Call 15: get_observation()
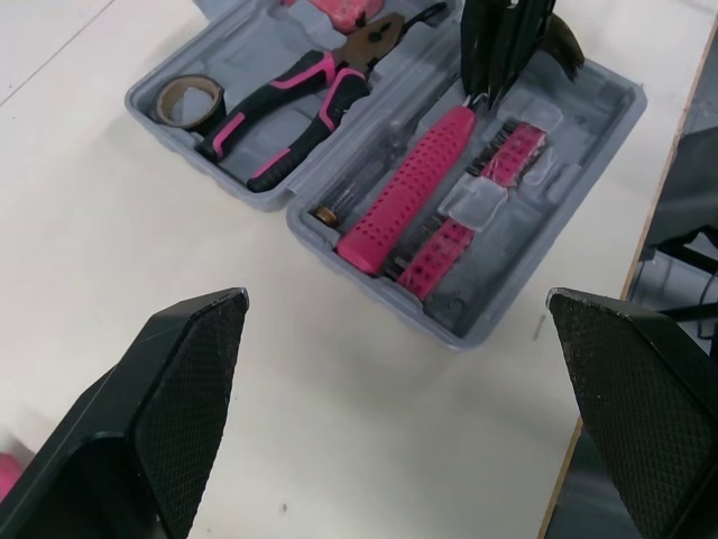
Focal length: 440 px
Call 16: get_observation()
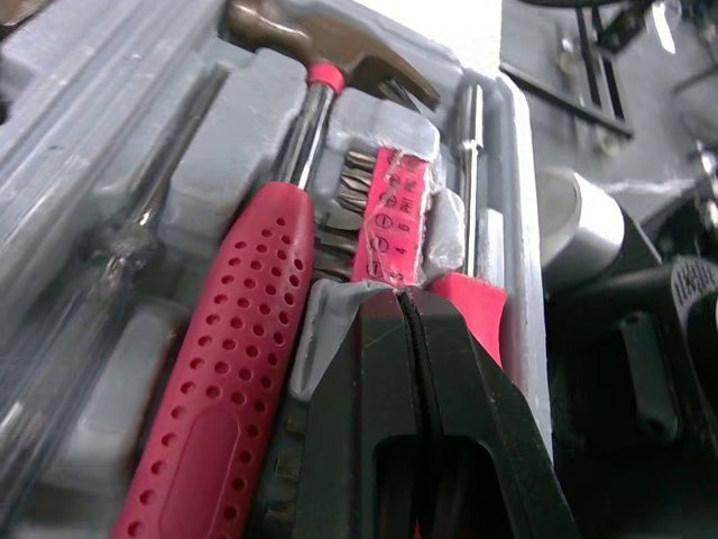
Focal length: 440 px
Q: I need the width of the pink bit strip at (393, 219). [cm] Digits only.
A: 1.7
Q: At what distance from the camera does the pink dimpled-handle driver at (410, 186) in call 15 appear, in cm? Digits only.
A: 23.7
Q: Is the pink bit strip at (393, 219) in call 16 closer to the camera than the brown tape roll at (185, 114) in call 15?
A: Yes
